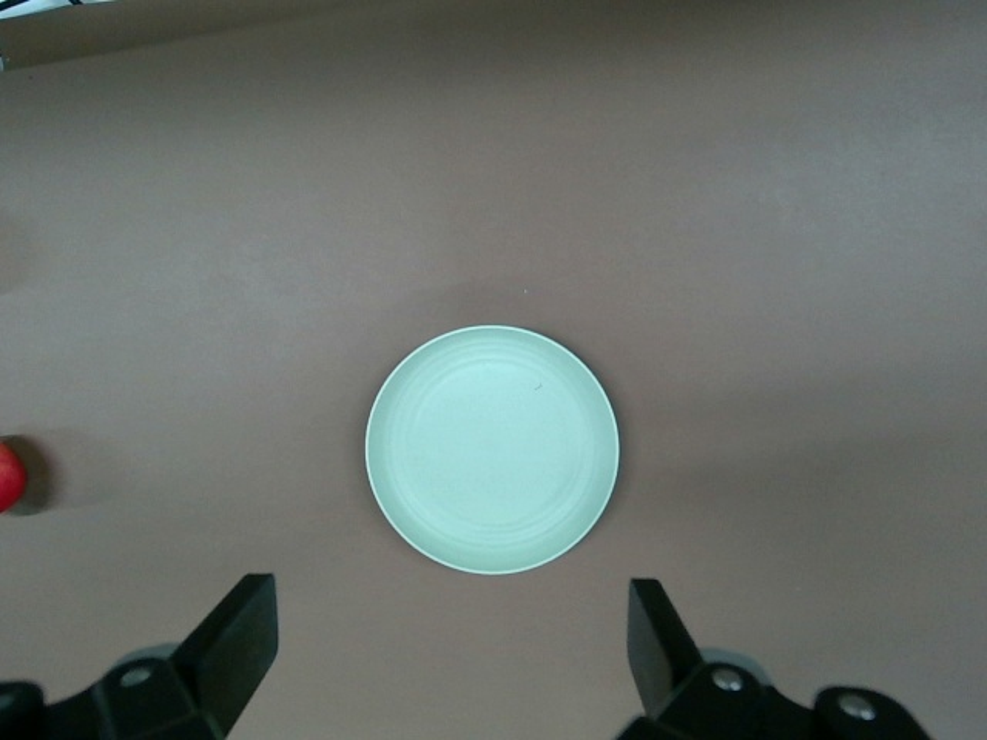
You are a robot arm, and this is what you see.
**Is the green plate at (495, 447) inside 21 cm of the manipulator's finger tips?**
nope

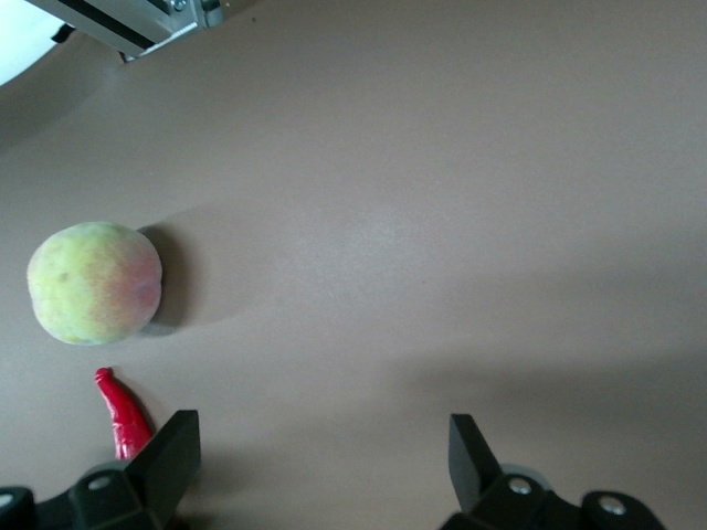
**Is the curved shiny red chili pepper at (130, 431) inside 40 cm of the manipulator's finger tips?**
yep

